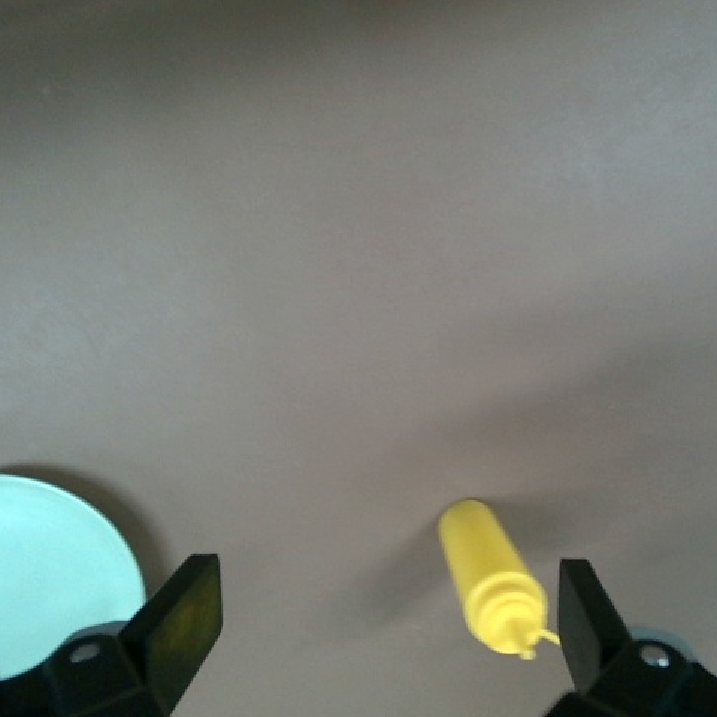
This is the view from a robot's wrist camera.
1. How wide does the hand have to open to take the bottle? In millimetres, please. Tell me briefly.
It measures about 49 mm.
